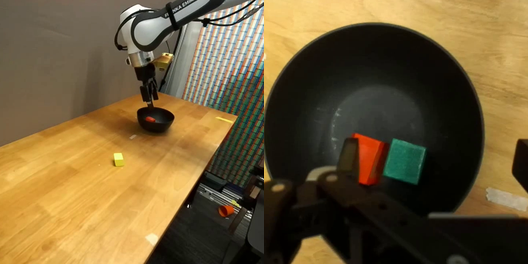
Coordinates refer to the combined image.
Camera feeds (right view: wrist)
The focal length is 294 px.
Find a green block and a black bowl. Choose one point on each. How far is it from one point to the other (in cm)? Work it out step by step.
Green block: at (405, 161), depth ~ 26.1 cm
Black bowl: at (376, 59), depth ~ 26.5 cm
Difference across the image ~ 9.5 cm
Depth difference = 26.5 - 26.1 = 0.4 cm
Straight-line distance = sqrt(difference across the image**2 + depth difference**2) = sqrt(9.5**2 + 0.4**2) = 9.5 cm
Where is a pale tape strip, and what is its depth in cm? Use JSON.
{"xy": [507, 199], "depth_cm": 27.3}
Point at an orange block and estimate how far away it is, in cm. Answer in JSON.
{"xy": [370, 159], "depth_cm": 25.2}
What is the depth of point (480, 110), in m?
0.225
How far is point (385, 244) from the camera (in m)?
0.082
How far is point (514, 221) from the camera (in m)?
0.094
